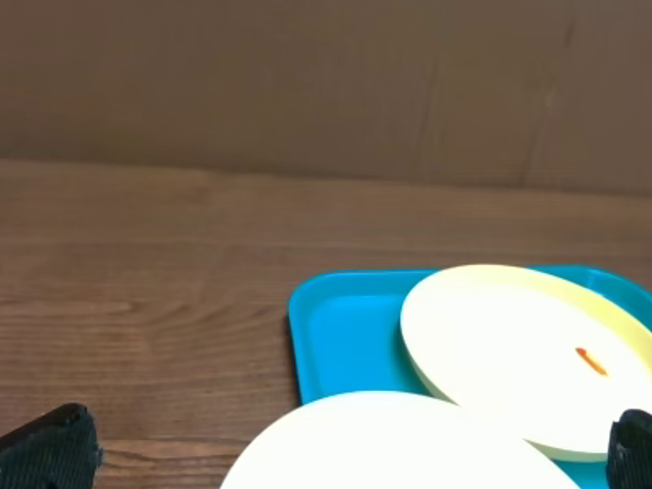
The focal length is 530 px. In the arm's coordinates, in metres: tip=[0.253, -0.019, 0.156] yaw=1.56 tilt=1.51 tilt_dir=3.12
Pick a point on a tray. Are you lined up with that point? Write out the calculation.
Tray: pixel (348, 350)
Spot straight below the gripper: below the picture
Error right in the picture ≈ 0.020 m
Error up in the picture ≈ 0.210 m
Picture right, in the arm's axes = (cos(yaw), sin(yaw)) = (cos(1.56), sin(1.56)) = (0.011, 1.000)
Picture up, in the arm's axes = (-sin(yaw), cos(yaw)) = (-1.000, 0.011)
Move = error right * picture right + error up * picture up = 0.020 * (0.011, 1.000) + 0.210 * (-1.000, 0.011) = (-0.210, 0.022) m
New position = tip + move = (0.253, -0.019) + (-0.210, 0.022) = (0.043, 0.003) m
Distance to move = sqrt((-0.210)^2 + 0.022^2) = 0.211 m
Lined up (within 0.02 m)? 0.211 >= 0.02, so no
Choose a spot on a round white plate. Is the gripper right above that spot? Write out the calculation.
Round white plate: pixel (378, 465)
Spot straight below the gripper: below the picture
Error right in the picture ≈ 0.034 m
Error up in the picture ≈ 0.111 m
Picture right, in the arm's axes = (cos(yaw), sin(yaw)) = (cos(1.56), sin(1.56)) = (0.011, 1.000)
Picture up, in the arm's axes = (-sin(yaw), cos(yaw)) = (-1.000, 0.011)
Move = error right * picture right + error up * picture up = 0.034 * (0.011, 1.000) + 0.111 * (-1.000, 0.011) = (-0.111, 0.035) m
New position = tip + move = (0.253, -0.019) + (-0.111, 0.035) = (0.142, 0.016) m
Distance to move = sqrt((-0.111)^2 + 0.035^2) = 0.116 m
Lined up (within 0.02 m)? 0.116 >= 0.02, so no
